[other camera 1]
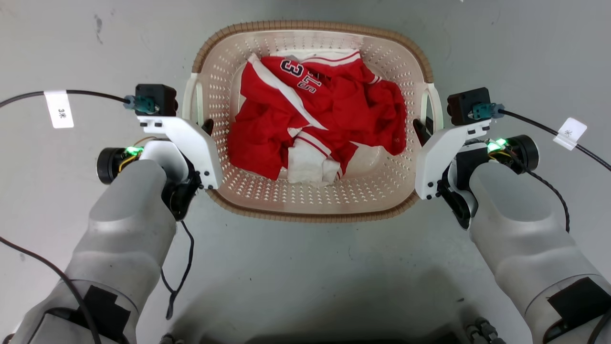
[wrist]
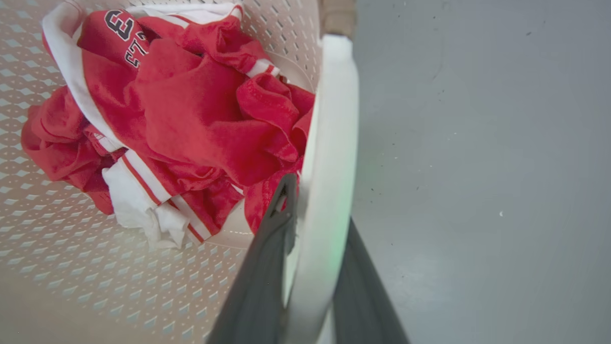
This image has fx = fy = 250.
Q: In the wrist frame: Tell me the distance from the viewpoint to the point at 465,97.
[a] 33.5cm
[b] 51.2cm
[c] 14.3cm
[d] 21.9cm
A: d
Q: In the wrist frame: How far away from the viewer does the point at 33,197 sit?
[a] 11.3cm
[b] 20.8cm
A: b
